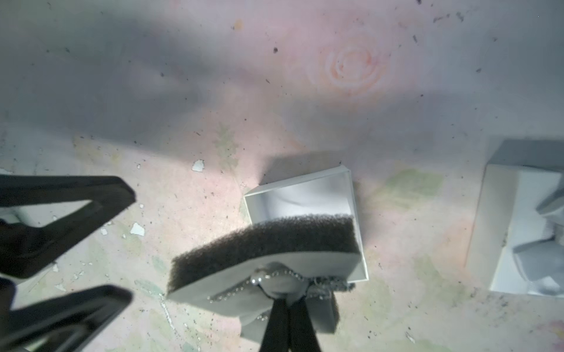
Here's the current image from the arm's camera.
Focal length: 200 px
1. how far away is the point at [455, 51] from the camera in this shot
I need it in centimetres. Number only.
12.9
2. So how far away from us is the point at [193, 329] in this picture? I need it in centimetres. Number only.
20.7
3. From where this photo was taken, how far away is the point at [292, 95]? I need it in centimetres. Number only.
15.2
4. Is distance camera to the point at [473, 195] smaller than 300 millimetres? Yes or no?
Yes.
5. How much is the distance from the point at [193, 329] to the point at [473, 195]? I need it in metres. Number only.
0.277
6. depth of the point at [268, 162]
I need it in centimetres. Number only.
16.4
